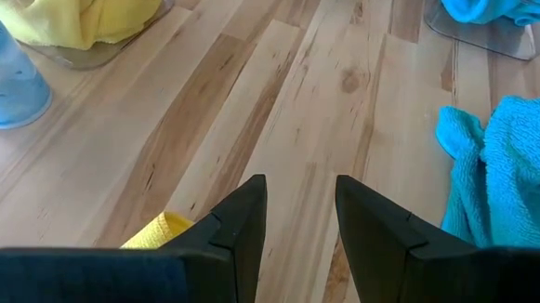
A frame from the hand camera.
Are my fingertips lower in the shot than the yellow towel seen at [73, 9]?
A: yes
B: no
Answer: A: yes
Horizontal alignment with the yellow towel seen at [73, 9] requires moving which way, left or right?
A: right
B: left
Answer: B: left
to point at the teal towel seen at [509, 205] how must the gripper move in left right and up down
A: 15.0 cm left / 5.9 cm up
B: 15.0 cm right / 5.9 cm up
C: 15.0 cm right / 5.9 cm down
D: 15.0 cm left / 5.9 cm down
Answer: C: 15.0 cm right / 5.9 cm down
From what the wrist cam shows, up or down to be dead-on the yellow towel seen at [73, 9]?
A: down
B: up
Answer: B: up
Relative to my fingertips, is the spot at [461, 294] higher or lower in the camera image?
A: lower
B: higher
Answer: A: lower
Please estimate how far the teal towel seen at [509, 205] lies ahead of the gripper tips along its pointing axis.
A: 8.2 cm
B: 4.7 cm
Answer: A: 8.2 cm
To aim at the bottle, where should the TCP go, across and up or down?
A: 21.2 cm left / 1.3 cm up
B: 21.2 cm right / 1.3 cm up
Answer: A: 21.2 cm left / 1.3 cm up
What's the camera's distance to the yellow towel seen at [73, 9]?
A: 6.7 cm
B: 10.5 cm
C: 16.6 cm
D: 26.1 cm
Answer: D: 26.1 cm
